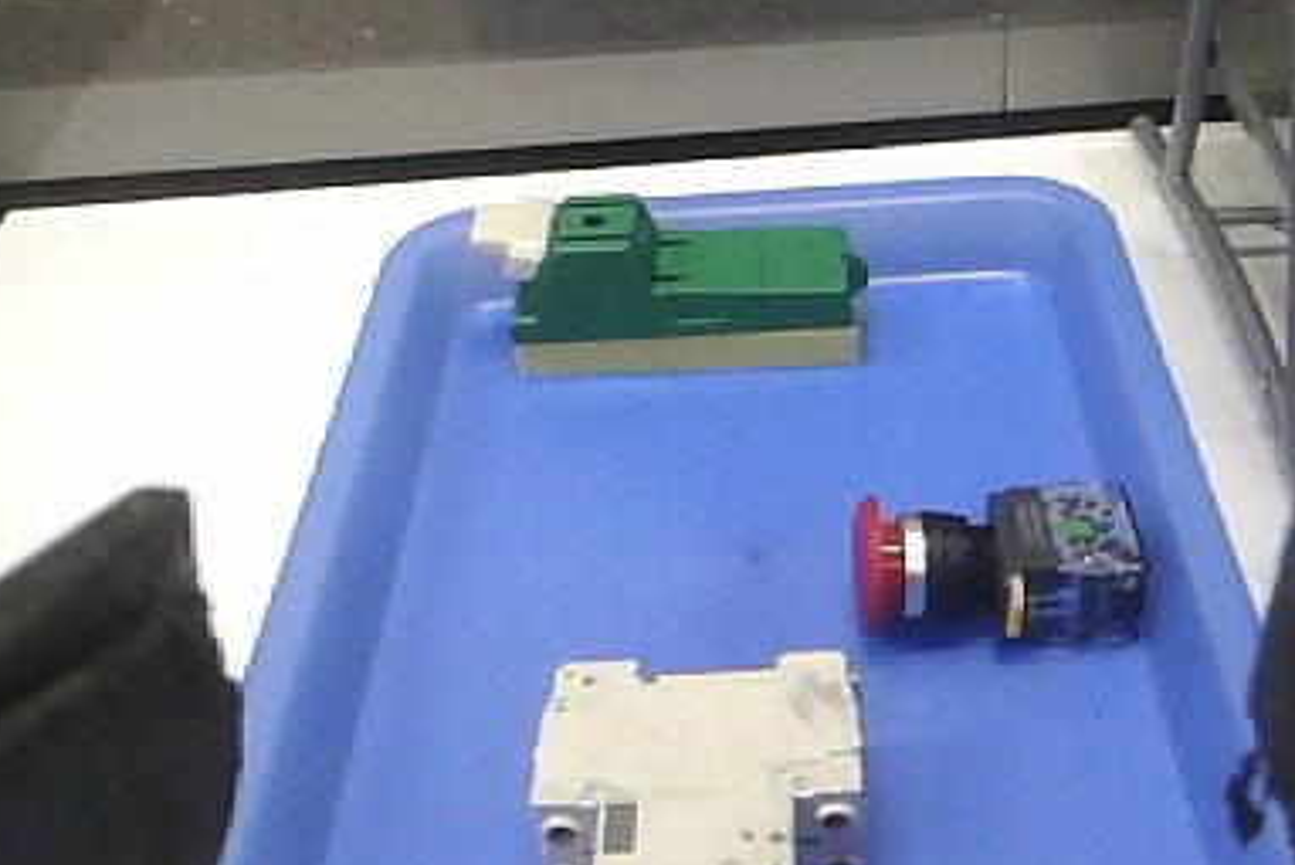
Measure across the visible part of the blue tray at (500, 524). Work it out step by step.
True size: about 25.6 cm
Edge pixels: (263, 636), (1245, 590)
Apparent size = sqrt((1245 - 263)^2 + (636 - 590)^2) = 983 px
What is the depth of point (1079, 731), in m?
0.431
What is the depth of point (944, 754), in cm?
42.7
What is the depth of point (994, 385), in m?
0.554
